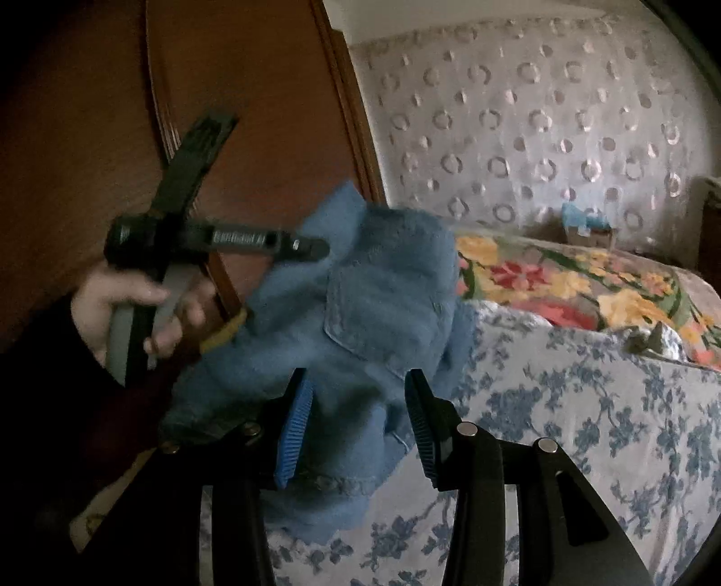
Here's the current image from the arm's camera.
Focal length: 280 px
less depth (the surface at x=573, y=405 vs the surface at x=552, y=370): the surface at x=573, y=405
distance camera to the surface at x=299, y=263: 8 in
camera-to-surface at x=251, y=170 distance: 26 in
